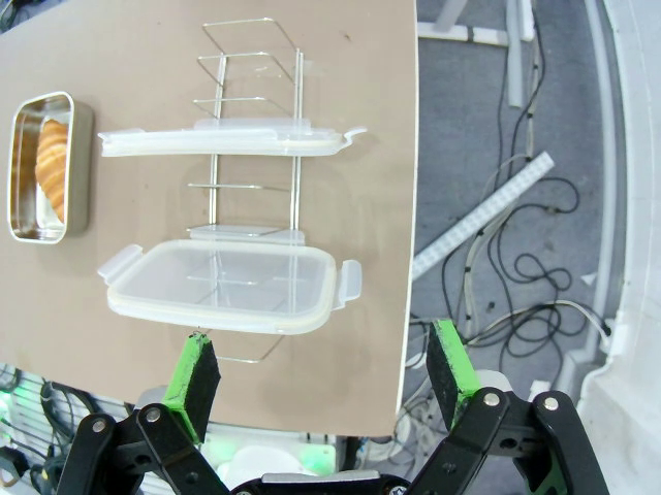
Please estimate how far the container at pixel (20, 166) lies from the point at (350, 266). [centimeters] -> Roughly 45.9 centimeters in a straight line.
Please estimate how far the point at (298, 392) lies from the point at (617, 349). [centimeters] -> Roughly 133.6 centimeters in a straight line.
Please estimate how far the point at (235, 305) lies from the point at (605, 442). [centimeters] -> Roughly 143.9 centimeters in a straight line.
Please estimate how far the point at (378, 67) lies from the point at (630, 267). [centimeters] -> Roughly 131.2 centimeters in a straight line.
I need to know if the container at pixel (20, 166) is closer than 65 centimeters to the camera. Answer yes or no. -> yes
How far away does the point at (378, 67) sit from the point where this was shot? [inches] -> 14.1 inches.
